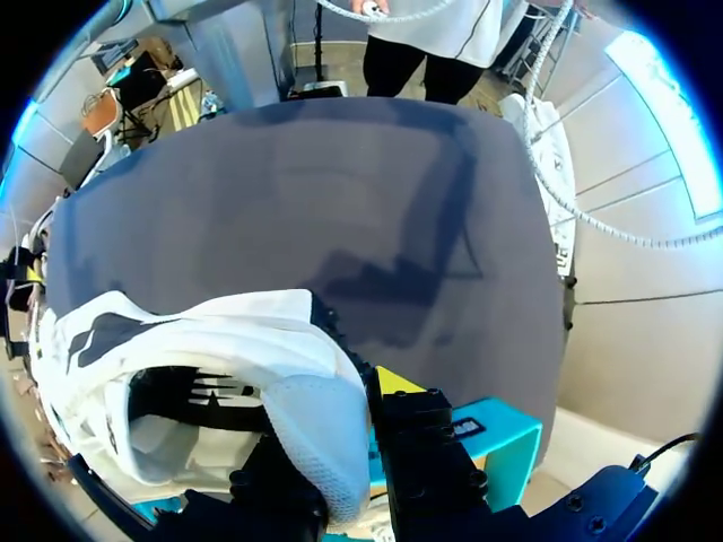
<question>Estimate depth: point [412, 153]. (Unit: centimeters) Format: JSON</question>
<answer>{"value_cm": 40.5}</answer>
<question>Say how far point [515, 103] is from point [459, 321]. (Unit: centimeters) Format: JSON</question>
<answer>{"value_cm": 182.5}</answer>
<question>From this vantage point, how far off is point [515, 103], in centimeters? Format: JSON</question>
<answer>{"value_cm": 111.7}</answer>
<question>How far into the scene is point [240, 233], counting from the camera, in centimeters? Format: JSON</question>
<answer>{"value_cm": 35.9}</answer>
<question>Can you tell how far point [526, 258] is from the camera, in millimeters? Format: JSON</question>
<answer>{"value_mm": 409}</answer>
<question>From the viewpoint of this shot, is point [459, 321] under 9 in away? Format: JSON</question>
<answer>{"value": false}</answer>
